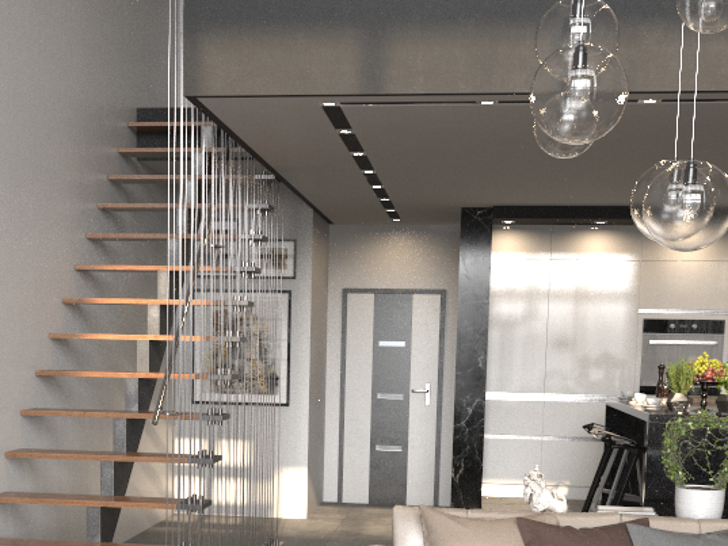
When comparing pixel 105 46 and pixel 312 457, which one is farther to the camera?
pixel 312 457

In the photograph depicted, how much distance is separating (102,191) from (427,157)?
7.68 feet

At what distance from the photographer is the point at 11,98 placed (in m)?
6.71

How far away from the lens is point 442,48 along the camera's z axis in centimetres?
563

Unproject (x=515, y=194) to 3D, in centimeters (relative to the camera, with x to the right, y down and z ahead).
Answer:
(112, -56, 913)

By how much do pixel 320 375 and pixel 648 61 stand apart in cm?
598

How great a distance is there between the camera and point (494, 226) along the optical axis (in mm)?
10295

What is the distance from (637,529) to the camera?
4.81 m

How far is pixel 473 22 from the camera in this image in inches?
222

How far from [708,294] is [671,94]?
4838mm

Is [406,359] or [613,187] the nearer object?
[613,187]

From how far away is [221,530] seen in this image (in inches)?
369

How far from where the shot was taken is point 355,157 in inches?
297

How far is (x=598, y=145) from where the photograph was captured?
6.96 metres

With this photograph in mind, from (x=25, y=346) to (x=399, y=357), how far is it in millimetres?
5108

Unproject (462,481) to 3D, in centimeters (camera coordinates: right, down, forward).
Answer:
(83, 173, 985)

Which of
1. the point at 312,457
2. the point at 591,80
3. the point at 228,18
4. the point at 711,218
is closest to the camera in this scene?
the point at 591,80

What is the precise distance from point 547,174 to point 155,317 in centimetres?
273

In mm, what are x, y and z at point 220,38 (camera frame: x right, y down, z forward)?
(-667, -1057, 5728)

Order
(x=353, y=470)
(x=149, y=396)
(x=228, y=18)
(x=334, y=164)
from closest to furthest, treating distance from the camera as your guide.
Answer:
(x=228, y=18) < (x=149, y=396) < (x=334, y=164) < (x=353, y=470)

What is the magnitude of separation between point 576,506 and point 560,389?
3.40 ft

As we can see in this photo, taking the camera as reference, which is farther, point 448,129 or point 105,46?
point 105,46

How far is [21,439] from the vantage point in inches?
263
